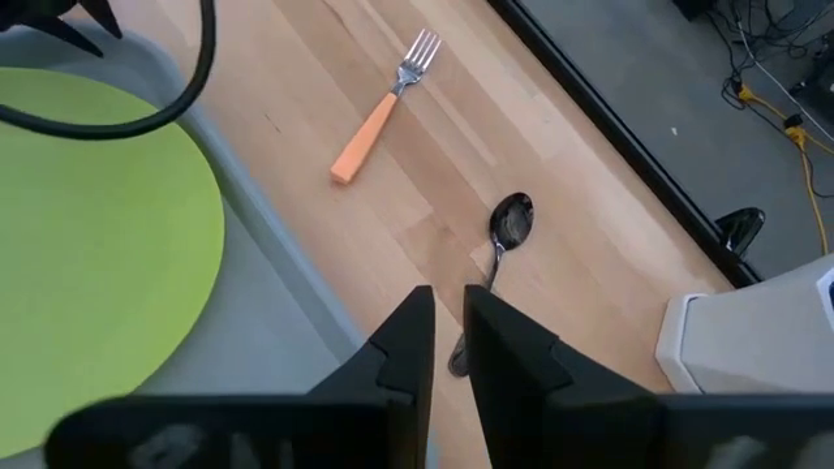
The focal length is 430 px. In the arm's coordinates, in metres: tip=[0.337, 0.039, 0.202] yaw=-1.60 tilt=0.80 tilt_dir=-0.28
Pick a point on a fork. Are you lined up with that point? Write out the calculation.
Fork: at (378, 111)
Going straight down, the gripper lands at: (354, 380)
Error right in the image: about 0.007 m
Error up in the image: about 0.235 m
Image right, in the arm's axes = (cos(yaw), sin(yaw)) = (cos(-1.60), sin(-1.60)) = (-0.029, -1.000)
Image up, in the arm's axes = (-sin(yaw), cos(yaw)) = (1.000, -0.029)
Move = error right * image right + error up * image up = 0.007 * (-0.029, -1.000) + 0.235 * (1.000, -0.029) = (0.235, -0.014) m
New position = tip + move = (0.337, 0.039) + (0.235, -0.014) = (0.572, 0.025) m
Distance to move = sqrt(0.235^2 + (-0.014)^2) = 0.235 m
Lined up (within 0.02 m)? 0.235 >= 0.02, so no
